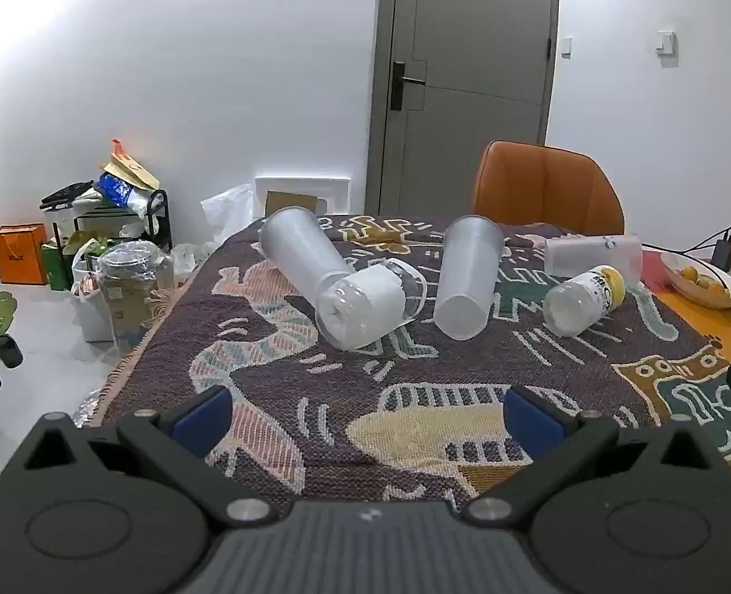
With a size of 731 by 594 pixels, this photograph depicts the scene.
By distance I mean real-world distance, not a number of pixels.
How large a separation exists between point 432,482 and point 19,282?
2644mm

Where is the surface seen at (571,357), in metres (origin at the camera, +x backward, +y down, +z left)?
(-0.407, 0.066, -0.223)

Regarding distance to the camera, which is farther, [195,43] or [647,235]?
[195,43]

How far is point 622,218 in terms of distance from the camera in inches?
38.19

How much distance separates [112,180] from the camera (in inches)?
64.01

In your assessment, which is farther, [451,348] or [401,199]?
[401,199]

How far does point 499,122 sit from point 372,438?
1.899 m

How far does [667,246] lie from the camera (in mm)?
1047

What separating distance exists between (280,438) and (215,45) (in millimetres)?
1887

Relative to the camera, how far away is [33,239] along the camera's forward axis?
5.677 ft

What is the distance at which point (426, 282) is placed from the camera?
1.753 ft

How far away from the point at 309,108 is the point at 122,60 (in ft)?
3.290

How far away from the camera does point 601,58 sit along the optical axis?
1.274m

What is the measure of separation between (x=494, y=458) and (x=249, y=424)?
0.190m

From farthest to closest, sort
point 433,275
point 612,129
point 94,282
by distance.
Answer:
1. point 94,282
2. point 612,129
3. point 433,275

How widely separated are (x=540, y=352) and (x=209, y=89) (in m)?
1.846

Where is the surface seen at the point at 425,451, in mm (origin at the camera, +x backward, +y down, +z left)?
(-293, 116, -45)

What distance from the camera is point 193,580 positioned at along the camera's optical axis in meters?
0.039

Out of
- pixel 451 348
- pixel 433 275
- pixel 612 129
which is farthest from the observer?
pixel 612 129

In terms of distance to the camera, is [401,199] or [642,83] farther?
[401,199]

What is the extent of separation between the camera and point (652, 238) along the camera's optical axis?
3.680 ft

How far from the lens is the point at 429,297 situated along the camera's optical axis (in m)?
0.501

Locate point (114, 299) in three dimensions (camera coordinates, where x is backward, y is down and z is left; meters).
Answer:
(-1.282, 0.012, 0.897)
